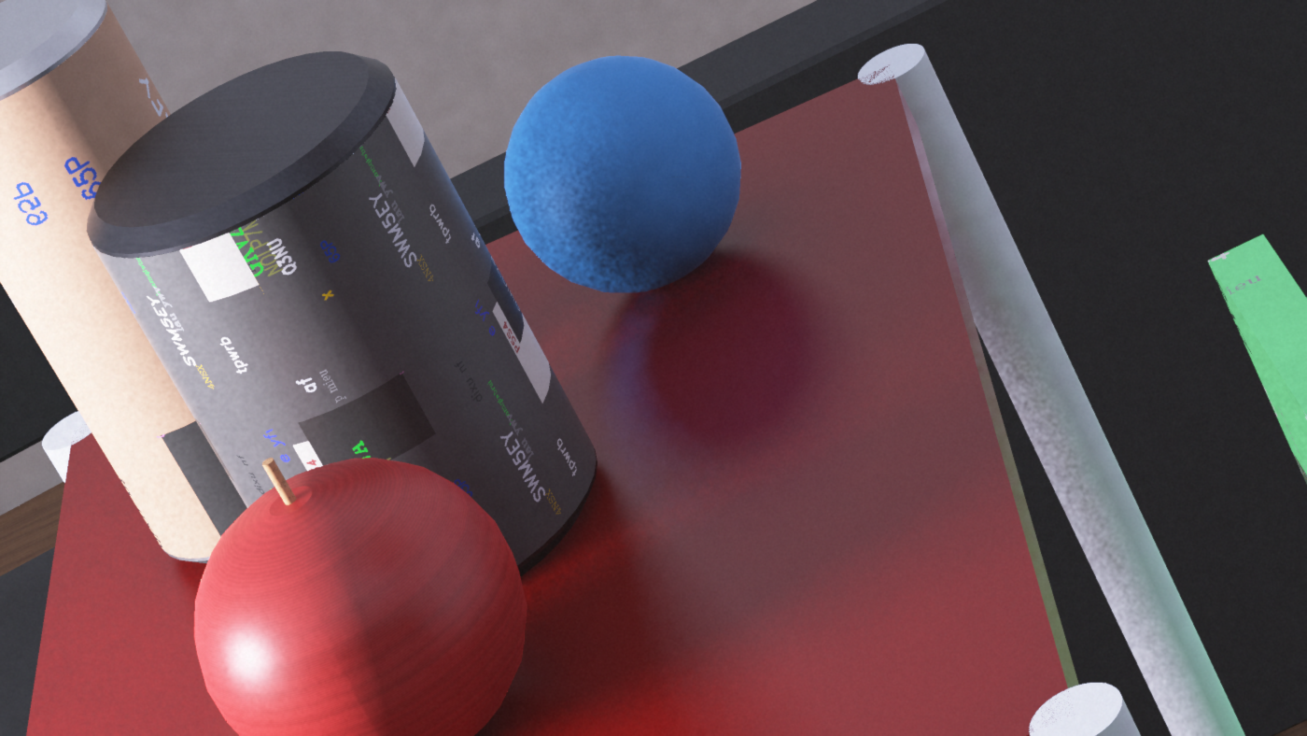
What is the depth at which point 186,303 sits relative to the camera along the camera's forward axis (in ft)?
2.758

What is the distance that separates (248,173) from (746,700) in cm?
15.4

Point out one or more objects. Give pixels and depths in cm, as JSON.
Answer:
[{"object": "can", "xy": [337, 296], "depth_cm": 83.8}]

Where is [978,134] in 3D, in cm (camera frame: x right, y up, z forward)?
(20.3, 14.5, 250.6)

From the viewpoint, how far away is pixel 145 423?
0.924m

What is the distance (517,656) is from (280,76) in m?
0.146

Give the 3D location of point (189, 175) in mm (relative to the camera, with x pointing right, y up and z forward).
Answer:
(-98, 41, 851)

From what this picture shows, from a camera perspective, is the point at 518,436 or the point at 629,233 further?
the point at 629,233

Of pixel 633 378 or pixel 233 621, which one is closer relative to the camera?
pixel 233 621

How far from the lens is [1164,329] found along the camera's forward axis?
258.1 centimetres

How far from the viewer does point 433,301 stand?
851mm

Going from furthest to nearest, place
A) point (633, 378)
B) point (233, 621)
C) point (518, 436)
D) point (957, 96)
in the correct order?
point (957, 96) > point (633, 378) > point (518, 436) > point (233, 621)

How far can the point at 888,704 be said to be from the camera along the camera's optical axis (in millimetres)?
772

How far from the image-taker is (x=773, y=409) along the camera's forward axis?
0.892m

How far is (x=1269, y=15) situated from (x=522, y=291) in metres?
1.566

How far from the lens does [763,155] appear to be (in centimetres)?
100.6

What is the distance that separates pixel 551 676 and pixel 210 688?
72mm

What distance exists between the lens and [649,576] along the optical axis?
0.854 m
